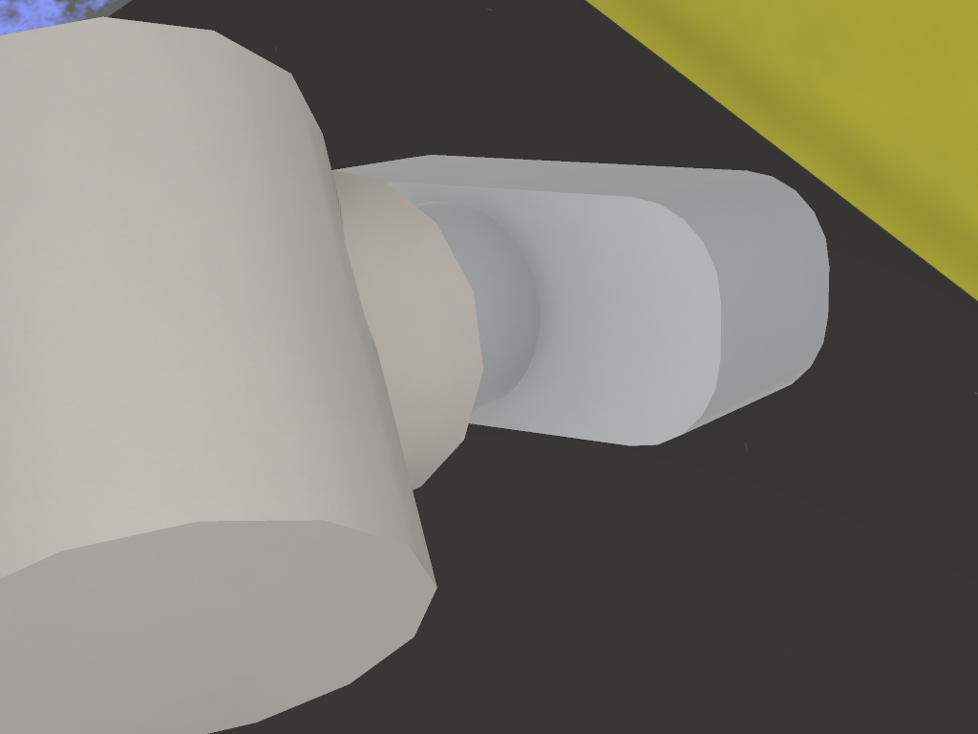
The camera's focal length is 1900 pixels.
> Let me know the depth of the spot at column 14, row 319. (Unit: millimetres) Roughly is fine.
328 mm
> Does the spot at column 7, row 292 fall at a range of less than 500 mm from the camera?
yes
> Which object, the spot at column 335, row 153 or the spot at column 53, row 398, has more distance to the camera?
the spot at column 335, row 153
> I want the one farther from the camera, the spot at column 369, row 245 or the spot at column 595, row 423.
the spot at column 595, row 423
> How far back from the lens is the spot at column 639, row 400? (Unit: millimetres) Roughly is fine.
448 mm
